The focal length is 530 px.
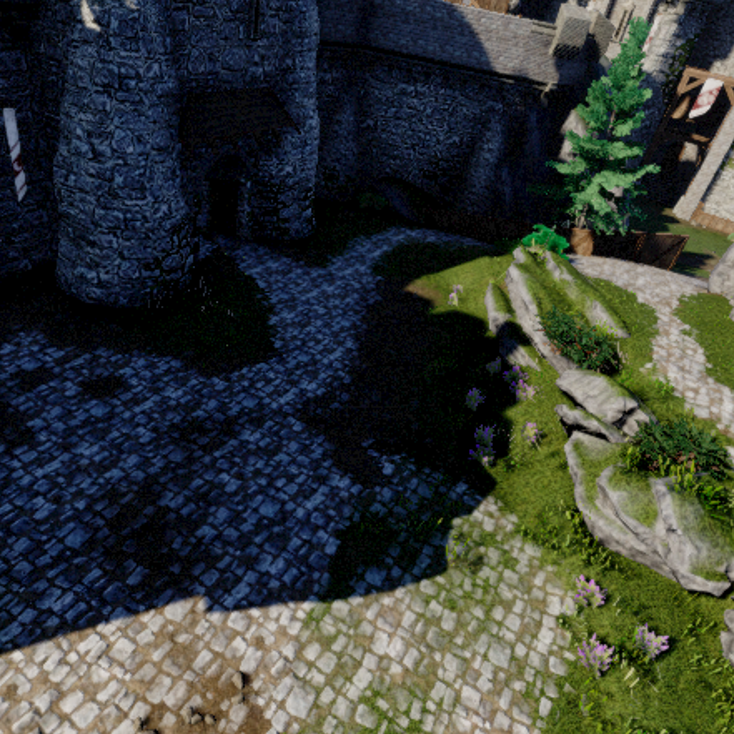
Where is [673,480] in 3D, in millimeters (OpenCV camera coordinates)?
(6578, 2358, 11824)

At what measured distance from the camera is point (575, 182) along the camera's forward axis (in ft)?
86.3

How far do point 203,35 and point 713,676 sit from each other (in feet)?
69.6

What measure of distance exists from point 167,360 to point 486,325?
11919mm

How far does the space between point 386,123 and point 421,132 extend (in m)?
2.03

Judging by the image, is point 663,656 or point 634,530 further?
point 634,530

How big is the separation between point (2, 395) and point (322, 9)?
816 inches

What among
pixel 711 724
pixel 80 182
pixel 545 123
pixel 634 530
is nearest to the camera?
pixel 711 724

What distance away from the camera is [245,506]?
12.4m

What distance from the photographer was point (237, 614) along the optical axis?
10.5m

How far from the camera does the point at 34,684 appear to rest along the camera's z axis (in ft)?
29.6

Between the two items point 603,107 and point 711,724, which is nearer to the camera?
point 711,724

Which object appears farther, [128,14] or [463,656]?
[128,14]

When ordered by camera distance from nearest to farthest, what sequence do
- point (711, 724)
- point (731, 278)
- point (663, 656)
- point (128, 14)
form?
point (711, 724) < point (663, 656) < point (128, 14) < point (731, 278)

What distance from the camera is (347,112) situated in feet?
89.9

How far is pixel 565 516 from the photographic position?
13332mm

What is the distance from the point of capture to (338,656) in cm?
1026

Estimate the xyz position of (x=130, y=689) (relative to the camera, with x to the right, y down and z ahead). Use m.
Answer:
(-3.90, 5.24, 9.22)

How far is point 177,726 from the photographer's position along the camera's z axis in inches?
353

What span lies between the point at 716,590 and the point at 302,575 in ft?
27.2

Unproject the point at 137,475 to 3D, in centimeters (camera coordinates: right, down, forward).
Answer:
(-538, 245, 1263)

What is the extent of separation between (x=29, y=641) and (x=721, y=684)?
41.4ft

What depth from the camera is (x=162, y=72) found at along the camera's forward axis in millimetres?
15060
